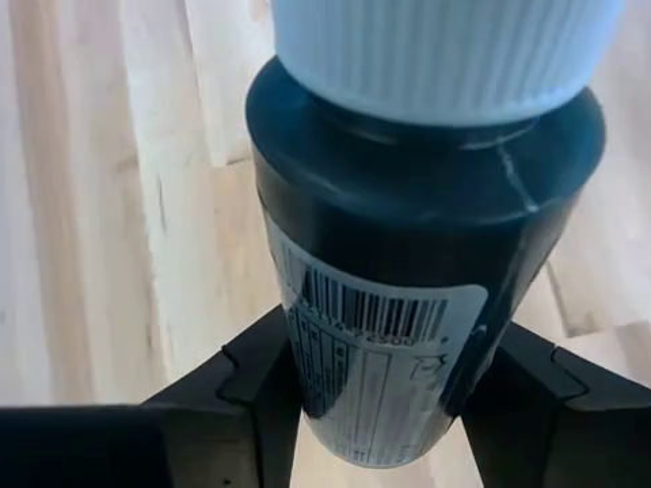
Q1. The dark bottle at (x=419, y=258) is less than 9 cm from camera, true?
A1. yes

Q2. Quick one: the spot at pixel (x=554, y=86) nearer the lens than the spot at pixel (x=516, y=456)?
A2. yes

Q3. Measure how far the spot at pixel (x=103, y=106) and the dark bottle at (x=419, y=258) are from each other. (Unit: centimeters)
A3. approximately 30.4 cm

